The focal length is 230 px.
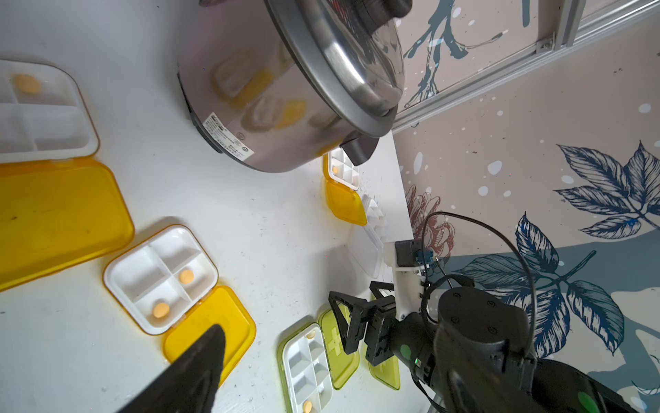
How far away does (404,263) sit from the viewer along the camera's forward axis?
0.291 m

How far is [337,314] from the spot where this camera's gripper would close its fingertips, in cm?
25.7

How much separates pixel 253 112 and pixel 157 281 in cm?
15.7

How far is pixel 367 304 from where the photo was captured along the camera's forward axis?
29.1 centimetres

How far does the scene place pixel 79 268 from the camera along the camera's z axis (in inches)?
6.74

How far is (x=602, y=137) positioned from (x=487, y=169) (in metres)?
0.202

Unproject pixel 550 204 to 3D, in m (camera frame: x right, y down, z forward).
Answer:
(0.499, 0.005, 0.520)

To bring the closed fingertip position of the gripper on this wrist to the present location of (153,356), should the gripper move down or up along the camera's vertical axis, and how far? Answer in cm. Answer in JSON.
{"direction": "down", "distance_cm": 7.0}

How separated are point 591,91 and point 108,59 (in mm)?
819

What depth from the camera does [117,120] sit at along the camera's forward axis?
8.19 inches

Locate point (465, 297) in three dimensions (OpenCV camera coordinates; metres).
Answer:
(0.130, 0.085, 0.220)

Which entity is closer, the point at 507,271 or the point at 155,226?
the point at 155,226

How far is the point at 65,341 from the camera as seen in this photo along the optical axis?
15.9cm

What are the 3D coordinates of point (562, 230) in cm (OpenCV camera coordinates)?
(51.0, 5.9, 50.3)

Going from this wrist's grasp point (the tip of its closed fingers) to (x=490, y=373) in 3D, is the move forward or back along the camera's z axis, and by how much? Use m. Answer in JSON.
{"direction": "back", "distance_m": 0.027}

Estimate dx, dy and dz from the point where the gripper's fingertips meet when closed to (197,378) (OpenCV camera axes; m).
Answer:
(-0.043, 0.003, -0.020)

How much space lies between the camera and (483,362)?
0.237 feet

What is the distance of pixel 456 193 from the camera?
0.658 metres

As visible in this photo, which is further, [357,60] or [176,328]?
[176,328]

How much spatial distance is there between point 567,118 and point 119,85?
78.8cm

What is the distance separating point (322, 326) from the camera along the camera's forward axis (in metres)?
0.335

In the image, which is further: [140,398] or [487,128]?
[487,128]

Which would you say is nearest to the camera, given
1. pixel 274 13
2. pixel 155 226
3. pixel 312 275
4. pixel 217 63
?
pixel 274 13

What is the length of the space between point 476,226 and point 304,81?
632mm

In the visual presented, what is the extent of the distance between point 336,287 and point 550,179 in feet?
1.773

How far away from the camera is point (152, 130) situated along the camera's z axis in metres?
0.227

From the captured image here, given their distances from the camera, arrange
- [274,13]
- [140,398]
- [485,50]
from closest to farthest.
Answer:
[140,398] → [274,13] → [485,50]
